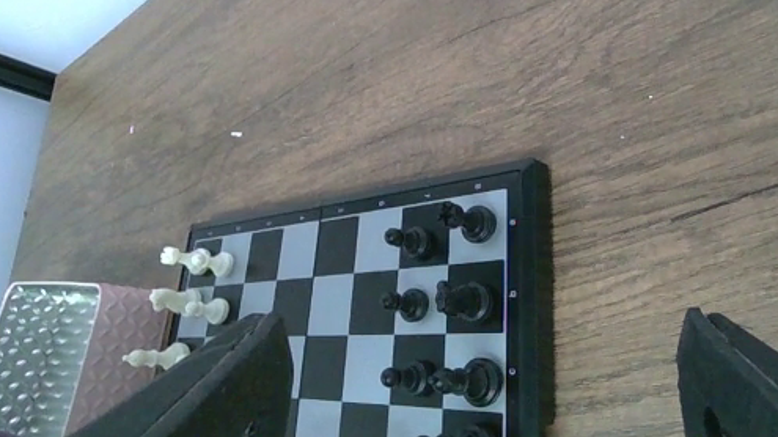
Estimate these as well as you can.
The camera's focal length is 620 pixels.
Operator: sideways move needed to align with the board located at column 316, row 264?
[A] 93 mm to the left
[B] 93 mm to the right
Robot: [A]
Operator: how far ahead of the gripper tips is the board located at column 316, row 264 along its axis
[A] 209 mm
[B] 102 mm
Robot: [A]
